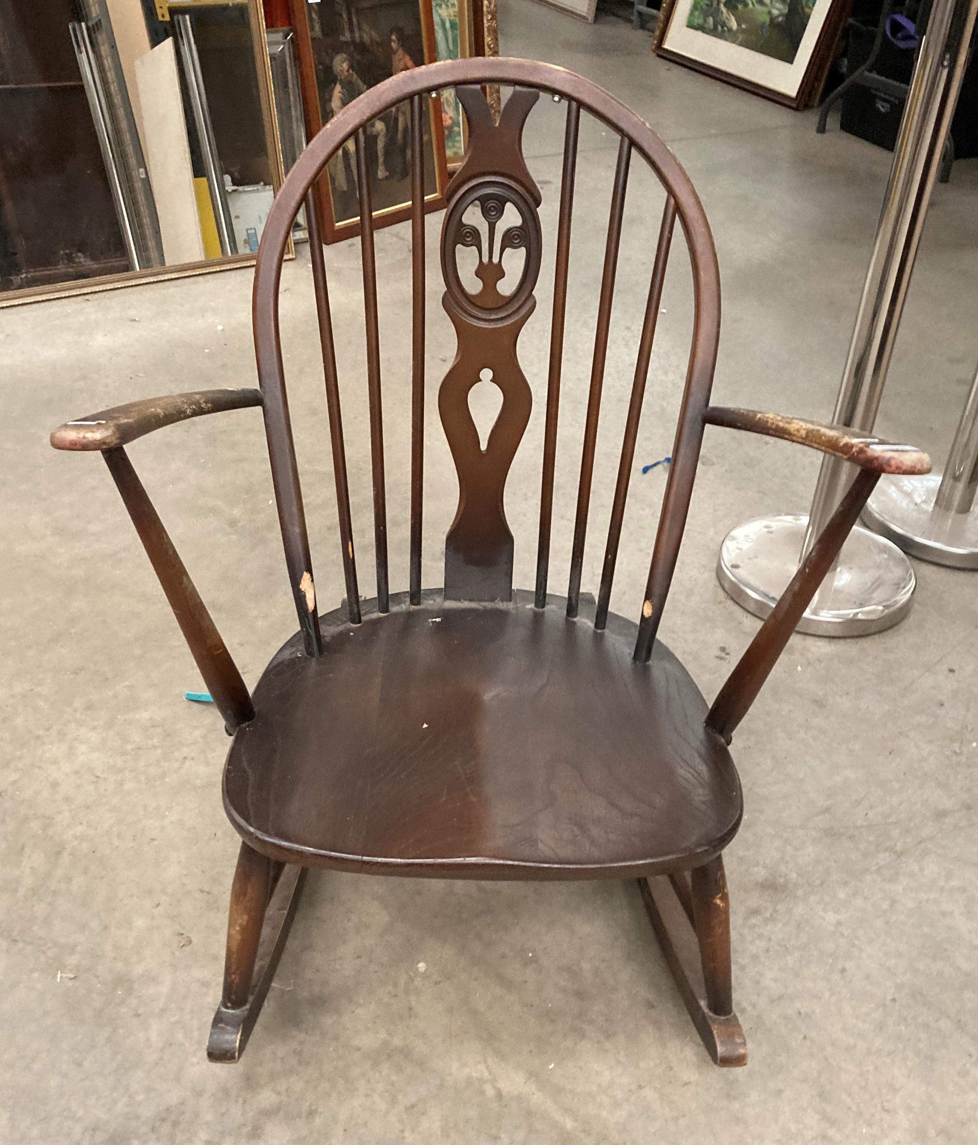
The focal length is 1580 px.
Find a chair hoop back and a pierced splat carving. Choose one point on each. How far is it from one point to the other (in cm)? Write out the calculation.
Chair hoop back: at (486, 338), depth ≈ 154.9 cm
Pierced splat carving: at (486, 338), depth ≈ 154.9 cm
Offset across the image ≈ 0.0 cm
Depth offset = 154.9 - 154.9 = 0.0 cm
Total distance = √(offset across the image² + depth offset²) = √(0.0² + 0.0²) = 0.0 cm
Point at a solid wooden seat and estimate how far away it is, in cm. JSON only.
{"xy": [481, 748], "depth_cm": 146.6}
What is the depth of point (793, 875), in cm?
178.9
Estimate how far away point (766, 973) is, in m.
1.68
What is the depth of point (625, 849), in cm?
136.8
